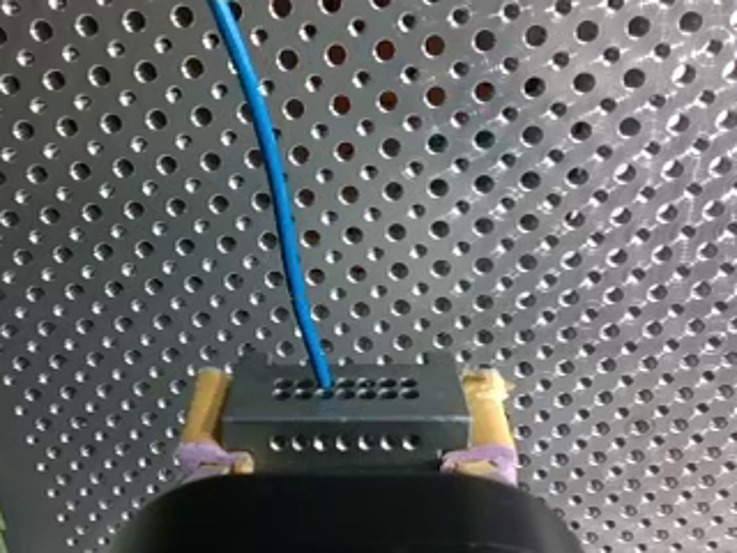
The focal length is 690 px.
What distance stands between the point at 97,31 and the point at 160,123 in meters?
0.043

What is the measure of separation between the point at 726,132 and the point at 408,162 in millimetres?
131

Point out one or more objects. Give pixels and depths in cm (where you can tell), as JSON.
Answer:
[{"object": "blue cable", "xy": [275, 183]}, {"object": "connector", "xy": [348, 420], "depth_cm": 10.3}]

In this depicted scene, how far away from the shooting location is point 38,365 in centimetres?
35.4

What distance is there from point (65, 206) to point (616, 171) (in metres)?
0.245

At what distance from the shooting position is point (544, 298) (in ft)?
1.088

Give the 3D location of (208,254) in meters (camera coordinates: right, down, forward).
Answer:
(-0.075, -0.010, 0.324)

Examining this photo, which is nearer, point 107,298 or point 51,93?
point 51,93

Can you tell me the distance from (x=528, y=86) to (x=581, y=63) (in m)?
0.022

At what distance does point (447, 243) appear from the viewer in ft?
1.049

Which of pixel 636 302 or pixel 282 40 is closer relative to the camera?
pixel 282 40

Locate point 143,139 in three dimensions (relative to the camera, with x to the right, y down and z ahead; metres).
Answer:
(-0.098, -0.060, 0.300)

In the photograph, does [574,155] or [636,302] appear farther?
[636,302]

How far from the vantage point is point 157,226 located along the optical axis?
32.1 centimetres

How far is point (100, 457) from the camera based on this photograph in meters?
0.382

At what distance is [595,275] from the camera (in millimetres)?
330

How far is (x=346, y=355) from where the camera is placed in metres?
0.350

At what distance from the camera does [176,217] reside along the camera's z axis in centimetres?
31.6
